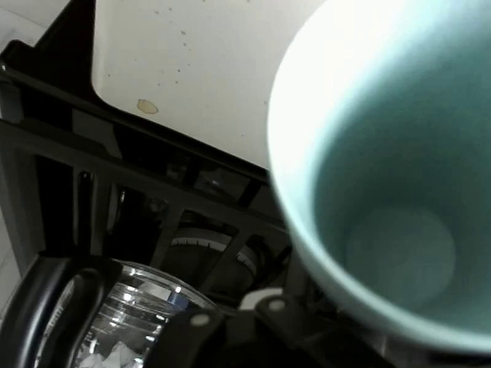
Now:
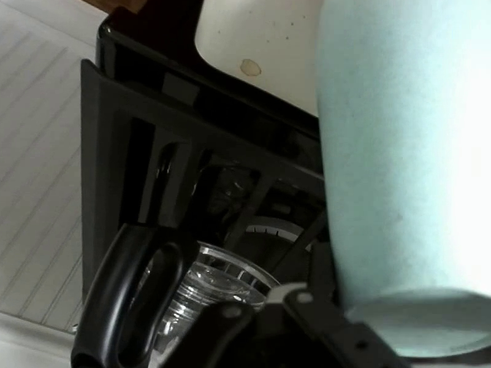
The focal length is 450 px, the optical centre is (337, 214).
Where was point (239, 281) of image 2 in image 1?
[167, 299]
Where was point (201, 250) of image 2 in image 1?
[124, 270]
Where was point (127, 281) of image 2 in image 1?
[39, 312]
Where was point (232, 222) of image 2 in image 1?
[157, 240]
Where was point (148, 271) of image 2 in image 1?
[64, 298]
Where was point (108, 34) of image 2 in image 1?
[3, 71]
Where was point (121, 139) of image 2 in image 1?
[28, 171]
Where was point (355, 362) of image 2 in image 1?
on the gripper
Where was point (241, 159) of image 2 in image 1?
[148, 192]
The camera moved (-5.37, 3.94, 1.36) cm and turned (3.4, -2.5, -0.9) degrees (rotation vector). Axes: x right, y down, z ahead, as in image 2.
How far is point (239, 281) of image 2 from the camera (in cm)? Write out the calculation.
In image 1: (167, 299)
Lens distortion: small
With the camera's turn undone = (167, 299) rotated by (-3.4, 2.5, 0.9) degrees = (186, 323)
Shift in x = 186 - 239 = -53 px
Pixels from centre = 186 - 337 = -151 px
Depth = (focal length * move right - pixels from centre * move ahead) / shift = (450 * (-5.37) - (-151) * 1.36) / (-53) = (-2416.5 - (-205.36)) / (-53) = -2211.14 / (-53) = 41.7 cm
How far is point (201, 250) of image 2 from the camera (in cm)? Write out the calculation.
In image 1: (124, 270)
Lens distortion: small
With the camera's turn undone = (124, 270) rotated by (-3.4, 2.5, 0.9) degrees = (145, 293)
Shift in x = 145 - 201 = -56 px
Pixels from centre = 145 - 337 = -192 px
Depth = (focal length * move right - pixels from centre * move ahead) / shift = (450 * (-5.37) - (-192) * 1.36) / (-56) = (-2416.5 - (-261.12)) / (-56) = -2155.38 / (-56) = 38.5 cm
